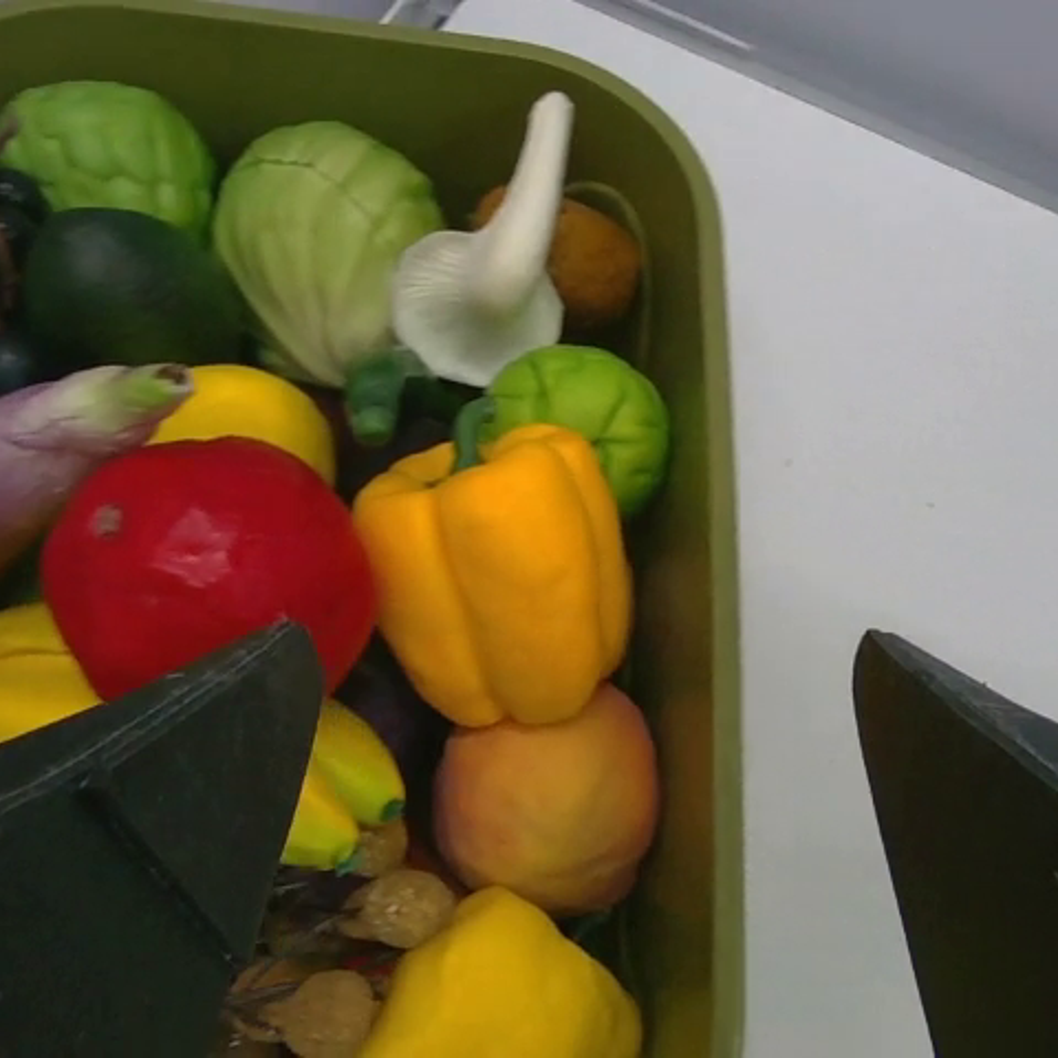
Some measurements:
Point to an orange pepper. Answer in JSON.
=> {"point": [505, 563]}
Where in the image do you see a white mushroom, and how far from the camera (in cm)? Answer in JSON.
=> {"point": [492, 276], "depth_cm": 31.6}
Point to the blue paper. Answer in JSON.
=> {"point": null}
